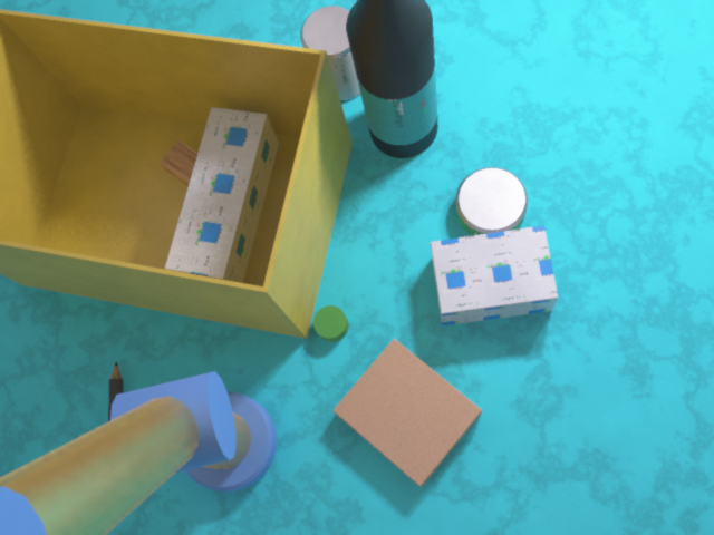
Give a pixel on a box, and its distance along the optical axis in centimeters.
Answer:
[493, 275], 91.3 centimeters

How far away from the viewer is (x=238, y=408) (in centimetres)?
93.2

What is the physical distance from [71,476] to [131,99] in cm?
68.0

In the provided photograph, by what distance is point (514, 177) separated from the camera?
97.1 cm

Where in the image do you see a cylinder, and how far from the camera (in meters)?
[330, 323], 0.959 meters

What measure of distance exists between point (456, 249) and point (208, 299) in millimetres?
282

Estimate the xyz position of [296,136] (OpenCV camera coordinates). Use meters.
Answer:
(-0.078, -0.169, 1.056)

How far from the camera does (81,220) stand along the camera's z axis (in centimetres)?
105.8

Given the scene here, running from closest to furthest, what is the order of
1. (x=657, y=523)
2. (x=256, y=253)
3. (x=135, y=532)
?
(x=657, y=523) → (x=135, y=532) → (x=256, y=253)

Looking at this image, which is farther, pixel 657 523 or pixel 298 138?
pixel 298 138

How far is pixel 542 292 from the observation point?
90.1cm

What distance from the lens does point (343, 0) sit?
1109 mm

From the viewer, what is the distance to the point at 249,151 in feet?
3.12

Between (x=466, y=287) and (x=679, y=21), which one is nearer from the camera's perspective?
(x=466, y=287)

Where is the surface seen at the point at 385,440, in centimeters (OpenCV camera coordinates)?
(3.2, 19.2, 90.7)

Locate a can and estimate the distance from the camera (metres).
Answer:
[491,201], 0.966 metres

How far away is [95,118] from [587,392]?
72.2 cm

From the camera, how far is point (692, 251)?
0.96m

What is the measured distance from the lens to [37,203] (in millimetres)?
1042

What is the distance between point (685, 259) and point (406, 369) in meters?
0.35
